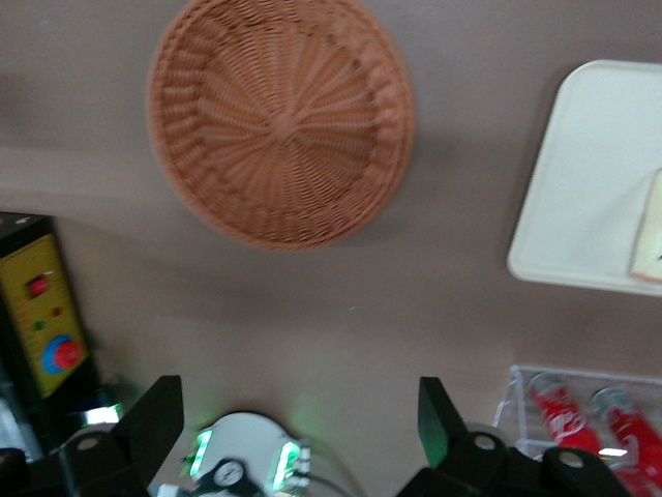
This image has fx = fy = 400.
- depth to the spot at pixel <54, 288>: 58.9 cm.
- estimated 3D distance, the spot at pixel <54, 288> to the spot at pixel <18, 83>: 27.9 cm.
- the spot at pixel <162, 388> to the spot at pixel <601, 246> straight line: 55.4 cm.
